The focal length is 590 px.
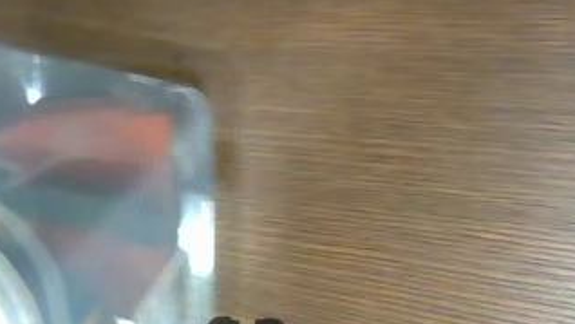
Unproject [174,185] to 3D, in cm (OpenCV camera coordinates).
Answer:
(-3.8, 0.8, 19.4)

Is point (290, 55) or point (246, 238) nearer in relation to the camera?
point (290, 55)

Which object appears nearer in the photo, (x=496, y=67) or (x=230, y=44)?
(x=496, y=67)

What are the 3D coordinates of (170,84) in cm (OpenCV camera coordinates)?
(-3.7, -2.4, 18.1)

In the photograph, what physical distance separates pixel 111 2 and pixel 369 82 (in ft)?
0.271

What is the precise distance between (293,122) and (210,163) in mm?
34

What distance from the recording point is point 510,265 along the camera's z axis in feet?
0.562

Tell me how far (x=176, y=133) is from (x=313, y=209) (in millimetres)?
50

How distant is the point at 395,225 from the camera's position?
17.8 centimetres

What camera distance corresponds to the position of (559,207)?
15.8 cm

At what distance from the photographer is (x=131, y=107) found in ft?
0.614

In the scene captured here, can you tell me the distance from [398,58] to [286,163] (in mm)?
48

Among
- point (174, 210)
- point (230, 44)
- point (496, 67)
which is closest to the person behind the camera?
point (496, 67)

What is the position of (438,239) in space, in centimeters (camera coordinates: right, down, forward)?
(4.3, 2.2, 17.6)

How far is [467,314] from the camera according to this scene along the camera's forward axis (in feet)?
0.604

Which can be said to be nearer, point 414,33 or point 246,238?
point 414,33

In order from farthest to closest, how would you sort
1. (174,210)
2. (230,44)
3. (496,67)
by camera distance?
(174,210) → (230,44) → (496,67)

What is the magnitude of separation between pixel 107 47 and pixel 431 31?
10.0cm

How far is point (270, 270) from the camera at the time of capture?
20.3 centimetres

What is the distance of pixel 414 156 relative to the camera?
0.543 ft

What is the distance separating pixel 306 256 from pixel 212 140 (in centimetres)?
4.9

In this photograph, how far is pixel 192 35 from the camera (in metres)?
0.171

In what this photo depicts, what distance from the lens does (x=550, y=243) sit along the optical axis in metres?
0.164
